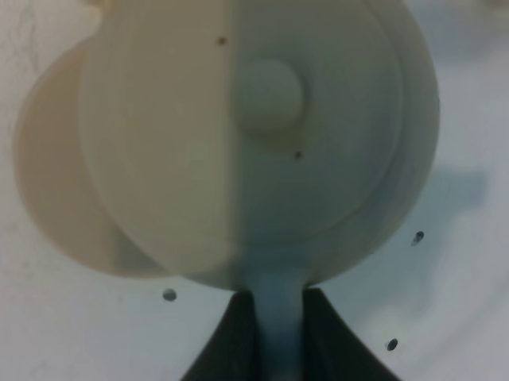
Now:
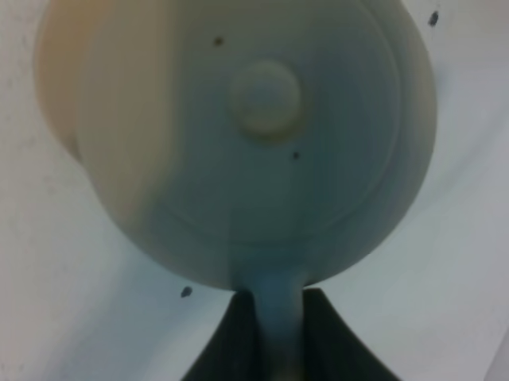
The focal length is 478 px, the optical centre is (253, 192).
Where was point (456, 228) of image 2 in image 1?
[495, 331]
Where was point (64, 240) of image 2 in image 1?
[46, 331]
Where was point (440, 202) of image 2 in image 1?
[472, 301]
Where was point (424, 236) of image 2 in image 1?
[457, 340]
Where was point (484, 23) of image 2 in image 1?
[497, 109]
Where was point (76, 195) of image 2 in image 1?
[60, 282]
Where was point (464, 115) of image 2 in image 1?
[488, 204]
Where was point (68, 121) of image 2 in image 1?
[52, 205]
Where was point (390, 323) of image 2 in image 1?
out of view
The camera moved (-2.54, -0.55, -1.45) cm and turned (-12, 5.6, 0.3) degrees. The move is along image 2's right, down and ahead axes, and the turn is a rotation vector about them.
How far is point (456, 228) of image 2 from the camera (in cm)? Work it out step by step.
In image 1: (495, 331)
Lens distortion: small
Corrected for the turn = (495, 331) rotated by (12, -5.6, -0.3) degrees = (432, 223)
Disparity in x = 432 - 456 = -24 px
Pixels from centre = 432 - 253 = 179 px
Depth = (focal length * move right - pixels from centre * move ahead) / disparity = (478 * (-2.54) - 179 * (-1.45)) / (-24) = (-1214.12 - (-259.55)) / (-24) = -954.57 / (-24) = 39.8 cm
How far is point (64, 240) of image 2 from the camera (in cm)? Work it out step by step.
In image 1: (46, 331)
Lens distortion: small
Corrected for the turn = (46, 331) rotated by (12, -5.6, -0.3) degrees = (-2, 232)
Disparity in x = -2 - 64 = -66 px
Pixels from centre = -2 - 253 = -255 px
Depth = (focal length * move right - pixels from centre * move ahead) / disparity = (478 * (-2.54) - (-255) * (-1.45)) / (-66) = (-1214.12 - 369.75) / (-66) = -1583.87 / (-66) = 24.0 cm
